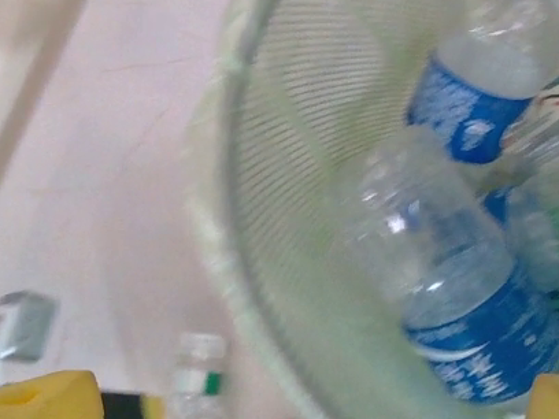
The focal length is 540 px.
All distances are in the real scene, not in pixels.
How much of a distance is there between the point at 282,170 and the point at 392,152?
49 mm

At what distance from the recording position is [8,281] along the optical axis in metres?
0.630

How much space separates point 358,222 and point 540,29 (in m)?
0.116

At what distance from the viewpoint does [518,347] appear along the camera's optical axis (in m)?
0.224

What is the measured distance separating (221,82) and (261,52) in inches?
0.86

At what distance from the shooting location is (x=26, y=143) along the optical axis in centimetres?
68.9

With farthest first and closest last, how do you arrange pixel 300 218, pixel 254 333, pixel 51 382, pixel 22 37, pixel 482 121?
pixel 22 37, pixel 482 121, pixel 300 218, pixel 254 333, pixel 51 382

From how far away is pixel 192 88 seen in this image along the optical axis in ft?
1.947

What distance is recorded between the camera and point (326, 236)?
24.6 cm

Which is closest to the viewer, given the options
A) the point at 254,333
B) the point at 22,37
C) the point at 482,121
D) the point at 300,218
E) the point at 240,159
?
the point at 254,333

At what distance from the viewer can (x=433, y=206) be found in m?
0.225

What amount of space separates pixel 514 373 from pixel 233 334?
0.978 ft

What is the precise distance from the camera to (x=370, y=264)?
0.247 metres

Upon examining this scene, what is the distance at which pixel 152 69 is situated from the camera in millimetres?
629

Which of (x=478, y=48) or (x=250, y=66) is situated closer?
(x=250, y=66)

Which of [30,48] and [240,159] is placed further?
[30,48]

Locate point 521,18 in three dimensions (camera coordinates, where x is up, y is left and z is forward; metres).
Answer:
(0.084, -0.106, 0.229)

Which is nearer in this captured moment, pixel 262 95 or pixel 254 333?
pixel 254 333

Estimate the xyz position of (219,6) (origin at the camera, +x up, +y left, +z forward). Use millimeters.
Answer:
(231, 67, 612)

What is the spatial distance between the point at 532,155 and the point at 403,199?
0.113m

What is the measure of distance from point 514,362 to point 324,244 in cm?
9.6

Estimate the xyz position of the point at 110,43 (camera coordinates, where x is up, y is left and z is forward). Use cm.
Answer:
(20.7, 20.9, 67.7)

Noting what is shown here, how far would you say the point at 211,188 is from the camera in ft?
0.607
